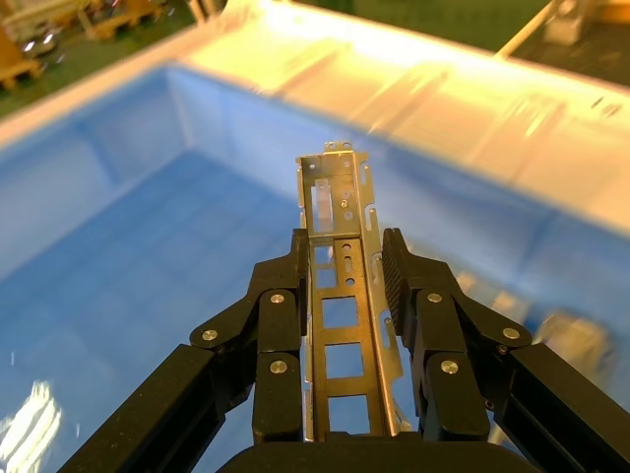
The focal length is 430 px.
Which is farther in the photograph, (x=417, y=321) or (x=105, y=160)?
(x=105, y=160)

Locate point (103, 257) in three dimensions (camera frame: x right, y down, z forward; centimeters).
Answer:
(-13.9, 1.4, 28.4)

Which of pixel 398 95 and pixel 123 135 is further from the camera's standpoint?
pixel 398 95

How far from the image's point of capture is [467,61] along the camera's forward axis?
0.424m

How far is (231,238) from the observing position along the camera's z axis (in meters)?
0.287

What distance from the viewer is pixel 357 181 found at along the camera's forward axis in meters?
0.177

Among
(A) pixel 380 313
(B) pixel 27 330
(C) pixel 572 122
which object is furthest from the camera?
(C) pixel 572 122

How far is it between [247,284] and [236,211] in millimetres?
65

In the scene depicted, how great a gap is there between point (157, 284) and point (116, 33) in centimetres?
343.1

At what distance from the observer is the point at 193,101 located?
31.6cm

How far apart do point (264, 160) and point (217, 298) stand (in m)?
0.105

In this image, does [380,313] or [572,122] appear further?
[572,122]

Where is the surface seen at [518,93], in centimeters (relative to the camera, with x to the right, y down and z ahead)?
(19.0, -13.4, 39.5)

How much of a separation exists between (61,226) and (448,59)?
0.379 meters

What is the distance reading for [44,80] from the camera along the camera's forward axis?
8.734 feet

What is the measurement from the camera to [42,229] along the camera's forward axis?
11.38 inches

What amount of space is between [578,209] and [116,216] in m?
0.327

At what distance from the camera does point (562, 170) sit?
324 mm

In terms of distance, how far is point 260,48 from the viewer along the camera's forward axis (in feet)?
1.599

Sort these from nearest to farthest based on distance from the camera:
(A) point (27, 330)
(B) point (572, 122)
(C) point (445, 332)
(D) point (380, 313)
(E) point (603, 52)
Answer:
1. (C) point (445, 332)
2. (D) point (380, 313)
3. (A) point (27, 330)
4. (B) point (572, 122)
5. (E) point (603, 52)

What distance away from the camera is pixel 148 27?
3.113 m

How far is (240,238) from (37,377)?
137 millimetres

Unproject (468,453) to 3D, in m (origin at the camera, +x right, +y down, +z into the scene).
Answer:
(0.025, 0.035, 0.068)
